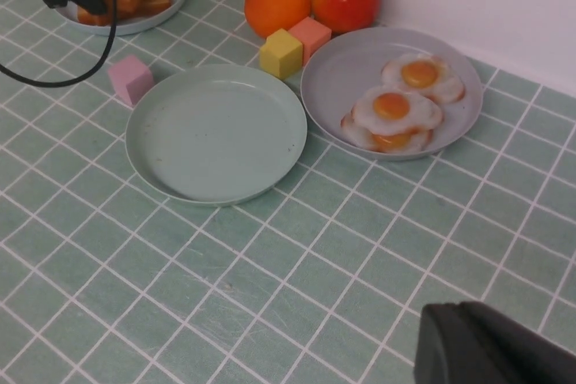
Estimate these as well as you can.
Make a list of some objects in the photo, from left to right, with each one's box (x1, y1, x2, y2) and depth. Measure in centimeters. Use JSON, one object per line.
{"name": "gray plate", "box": [56, 0, 185, 36], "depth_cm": 64.1}
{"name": "pink cube", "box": [108, 55, 154, 107], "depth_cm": 55.8}
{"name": "green plate", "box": [126, 65, 307, 206], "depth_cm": 55.1}
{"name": "yellow cube", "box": [259, 29, 303, 80], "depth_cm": 56.4}
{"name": "pink cube", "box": [289, 17, 332, 66], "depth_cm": 58.4}
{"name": "gray plate", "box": [301, 27, 483, 161], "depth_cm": 59.9}
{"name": "fried egg", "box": [340, 114, 433, 154], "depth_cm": 53.8}
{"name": "fried egg", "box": [351, 86, 444, 136], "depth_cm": 53.7}
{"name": "fried egg", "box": [381, 53, 465, 104], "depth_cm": 57.3}

